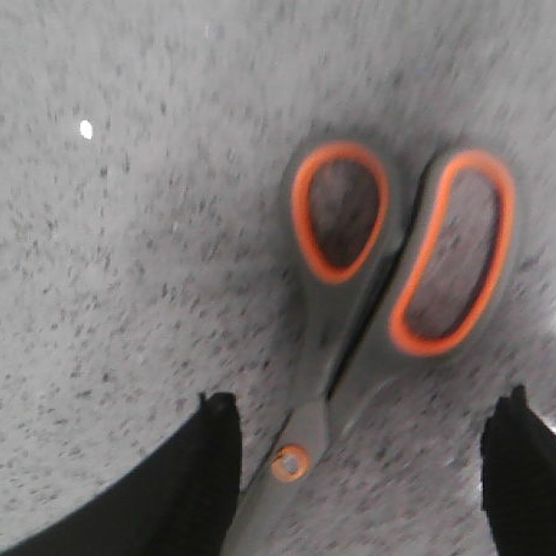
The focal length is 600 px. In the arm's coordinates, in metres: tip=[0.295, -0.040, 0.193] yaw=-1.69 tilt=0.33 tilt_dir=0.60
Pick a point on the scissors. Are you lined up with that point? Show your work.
Scissors: at (360, 341)
Going straight down, the gripper lands at: (410, 349)
Error right in the picture ~ -0.016 m
Error up in the picture ~ 0.001 m
Picture right, in the arm's axes = (cos(yaw), sin(yaw)) = (cos(-1.69), sin(-1.69)) = (-0.119, -0.993)
Picture up, in the arm's axes = (-sin(yaw), cos(yaw)) = (0.993, -0.119)
Move = error right * picture right + error up * picture up = -0.016 * (-0.119, -0.993) + 0.001 * (0.993, -0.119) = (0.003, 0.016) m
Goal = tip + move = (0.295, -0.040) + (0.003, 0.016) = (0.298, -0.024) m
Distance to move = sqrt(0.003**2 + 0.016**2) = 0.016 m
Lined up (within 0.02 m)? 0.016 < 0.02, so yes
